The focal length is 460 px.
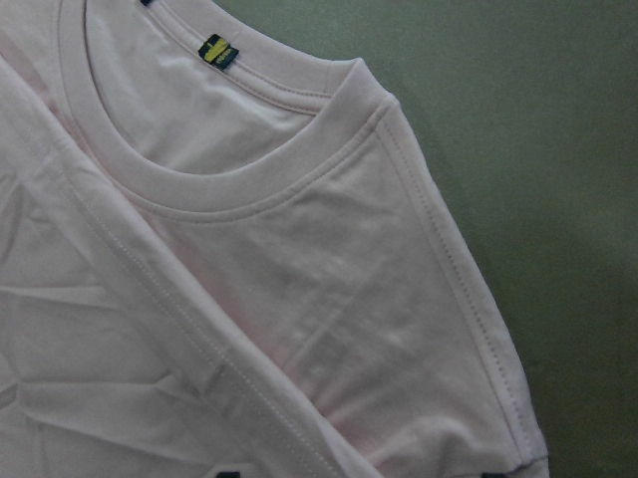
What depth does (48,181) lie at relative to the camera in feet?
0.719

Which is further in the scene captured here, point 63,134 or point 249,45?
point 63,134

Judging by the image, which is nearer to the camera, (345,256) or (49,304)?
(345,256)

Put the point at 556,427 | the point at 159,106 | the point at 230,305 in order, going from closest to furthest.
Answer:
the point at 556,427
the point at 230,305
the point at 159,106

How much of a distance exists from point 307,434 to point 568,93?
0.503ft

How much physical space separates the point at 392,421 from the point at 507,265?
68 millimetres

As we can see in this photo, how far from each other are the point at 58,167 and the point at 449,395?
0.199 meters

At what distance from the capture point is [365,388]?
6.60 inches

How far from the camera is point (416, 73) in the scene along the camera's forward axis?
0.177 metres

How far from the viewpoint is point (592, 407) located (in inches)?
5.79

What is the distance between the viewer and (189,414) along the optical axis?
0.604 feet

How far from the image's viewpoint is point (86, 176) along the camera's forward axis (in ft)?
0.695

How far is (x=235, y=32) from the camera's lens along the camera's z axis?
0.201 m

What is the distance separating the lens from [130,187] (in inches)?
8.12

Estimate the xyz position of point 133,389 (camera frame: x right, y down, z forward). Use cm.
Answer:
(-7.8, 6.4, 19.3)

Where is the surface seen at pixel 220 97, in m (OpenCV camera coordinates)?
(-0.043, -0.061, 0.198)

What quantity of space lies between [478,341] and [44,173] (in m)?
0.208

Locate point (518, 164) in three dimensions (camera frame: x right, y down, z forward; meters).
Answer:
(0.070, -0.026, 0.162)

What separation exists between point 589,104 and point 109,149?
0.649 ft

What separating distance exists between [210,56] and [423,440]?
0.177 meters

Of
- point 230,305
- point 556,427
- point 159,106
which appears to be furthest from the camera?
point 159,106

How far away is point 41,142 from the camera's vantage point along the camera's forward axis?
22.4cm

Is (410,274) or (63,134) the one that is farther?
(63,134)
